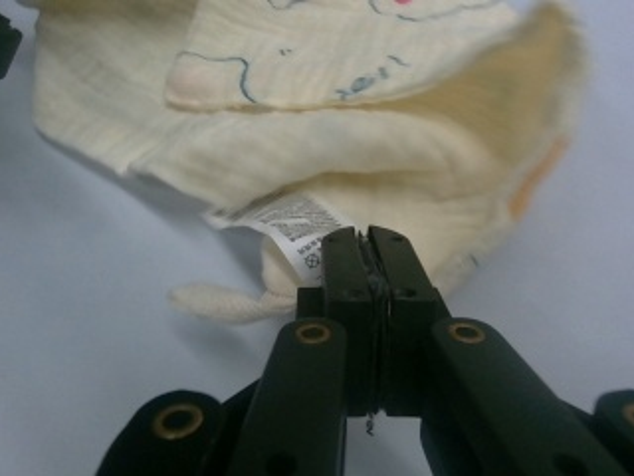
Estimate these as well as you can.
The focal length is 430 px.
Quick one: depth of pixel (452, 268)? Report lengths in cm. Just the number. 12.5
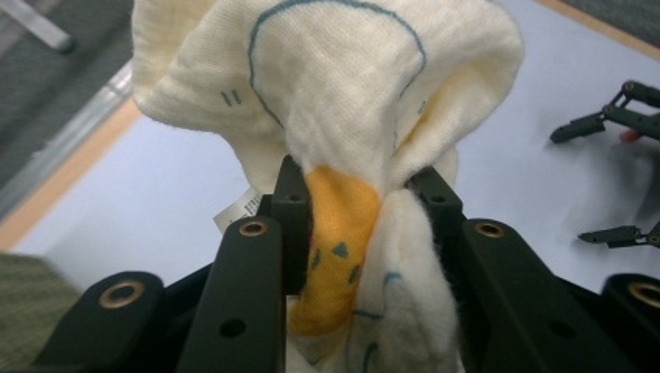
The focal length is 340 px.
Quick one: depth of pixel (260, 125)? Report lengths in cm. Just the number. 11.6
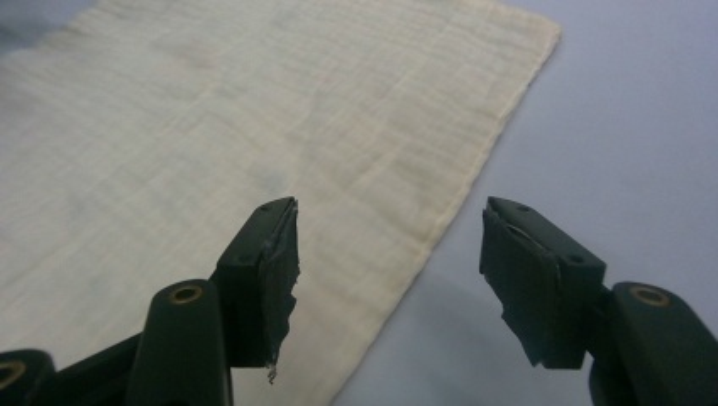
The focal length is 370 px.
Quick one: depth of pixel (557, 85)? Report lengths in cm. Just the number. 17.8
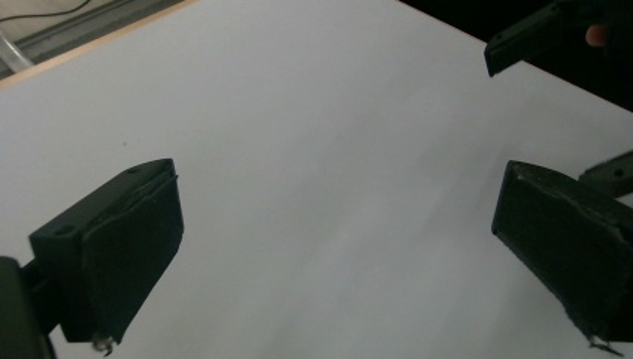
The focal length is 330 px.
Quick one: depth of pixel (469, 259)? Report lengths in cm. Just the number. 23.0
